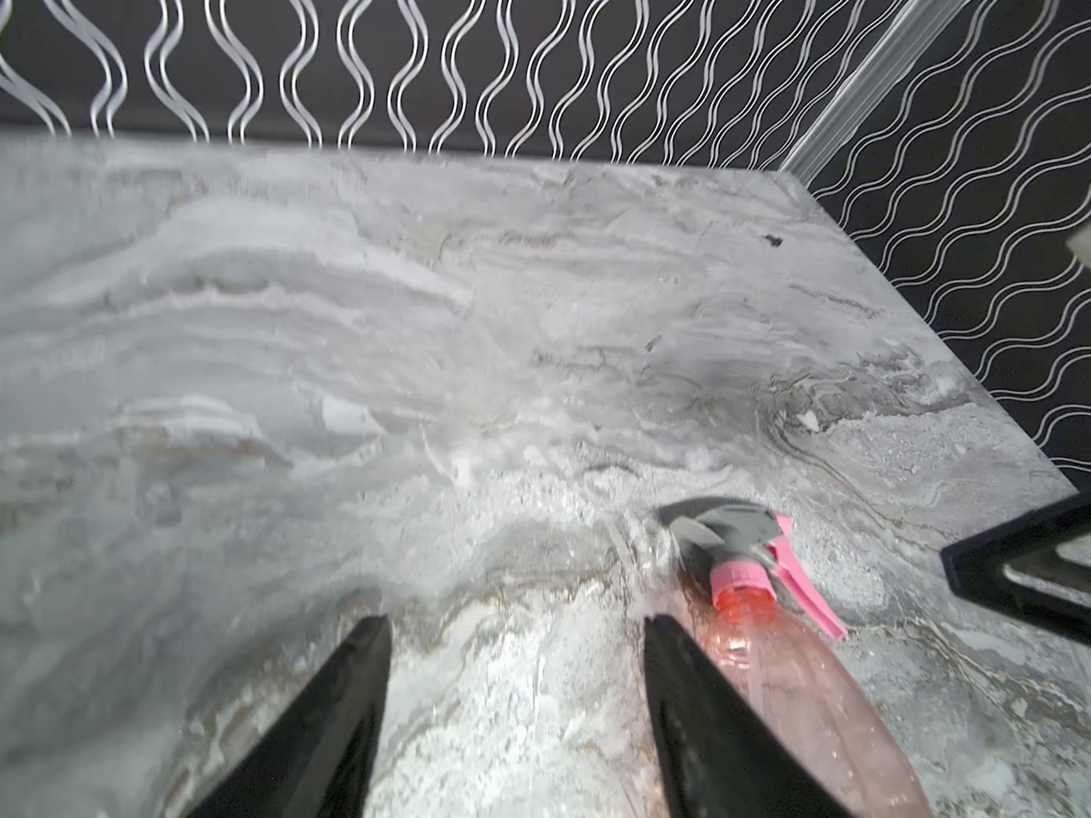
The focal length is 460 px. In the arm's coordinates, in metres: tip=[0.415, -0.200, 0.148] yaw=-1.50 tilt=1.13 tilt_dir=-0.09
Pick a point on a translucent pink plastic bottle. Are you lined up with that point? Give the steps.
Translucent pink plastic bottle: pixel (770, 654)
Spot straight below the gripper: (419, 699)
Offset right in the image: about 0.173 m
Offset up in the image: about 0.020 m
Image right, in the arm's axes = (cos(yaw), sin(yaw)) = (cos(-1.50), sin(-1.50)) = (0.071, -0.997)
Image up, in the arm's axes = (-sin(yaw), cos(yaw)) = (0.997, 0.071)
Move = offset right * image right + offset up * image up = 0.173 * (0.071, -0.997) + 0.020 * (0.997, 0.071) = (0.032, -0.171) m
Goal = tip + move = (0.415, -0.200) + (0.032, -0.171) = (0.447, -0.371) m
Distance to move = sqrt(0.032^2 + (-0.171)^2) = 0.174 m
Lined up (within 0.02 m)? 0.174 >= 0.02, so no
